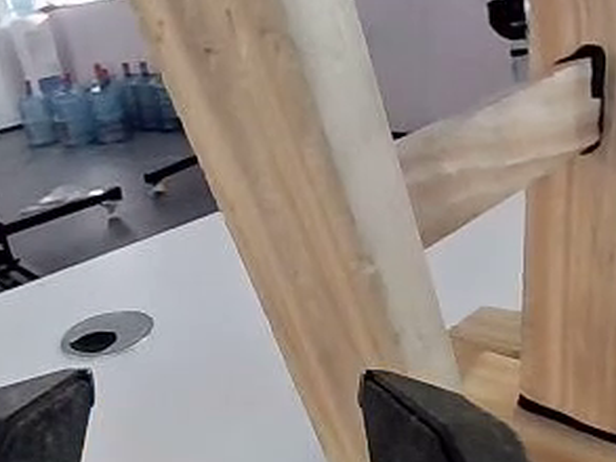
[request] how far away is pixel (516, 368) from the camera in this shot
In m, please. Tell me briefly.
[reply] Estimated at 0.276 m.
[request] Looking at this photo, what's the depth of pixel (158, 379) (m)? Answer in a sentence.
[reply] The depth is 0.328 m.
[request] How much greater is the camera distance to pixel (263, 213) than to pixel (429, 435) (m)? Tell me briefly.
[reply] Looks like 0.061 m.
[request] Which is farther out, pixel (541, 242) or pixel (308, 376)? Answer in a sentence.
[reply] It's pixel (541, 242).
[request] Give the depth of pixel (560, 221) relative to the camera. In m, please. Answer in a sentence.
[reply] It's roughly 0.226 m from the lens.
